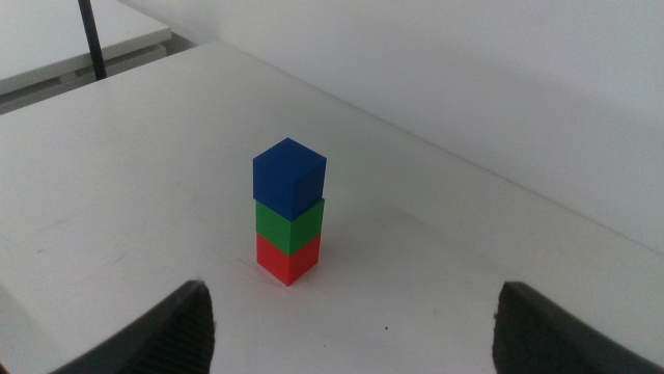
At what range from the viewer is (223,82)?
85.1 cm

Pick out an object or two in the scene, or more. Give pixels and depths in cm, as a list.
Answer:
- dark pole (91, 43): 83.3 cm

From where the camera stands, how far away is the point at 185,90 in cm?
81.2

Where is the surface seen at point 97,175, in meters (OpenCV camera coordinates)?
(-0.300, -0.019, 0.619)

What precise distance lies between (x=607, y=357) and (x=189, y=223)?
0.536m

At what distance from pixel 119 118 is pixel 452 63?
510mm

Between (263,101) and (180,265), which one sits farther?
(263,101)

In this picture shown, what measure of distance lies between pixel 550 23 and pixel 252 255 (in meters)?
0.463

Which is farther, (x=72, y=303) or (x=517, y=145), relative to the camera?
(x=517, y=145)

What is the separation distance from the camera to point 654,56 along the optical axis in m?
0.533

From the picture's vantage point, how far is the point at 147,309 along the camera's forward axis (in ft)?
1.562

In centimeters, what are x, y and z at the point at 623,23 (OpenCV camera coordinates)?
(34.1, -19.0, 53.7)

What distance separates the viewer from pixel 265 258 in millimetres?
520

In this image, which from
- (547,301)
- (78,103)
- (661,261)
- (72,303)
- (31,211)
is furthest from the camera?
(78,103)

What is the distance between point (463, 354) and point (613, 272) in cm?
25.9

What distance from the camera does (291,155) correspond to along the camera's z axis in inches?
17.64

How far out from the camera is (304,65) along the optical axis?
87.3cm

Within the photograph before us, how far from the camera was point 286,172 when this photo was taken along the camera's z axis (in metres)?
0.428
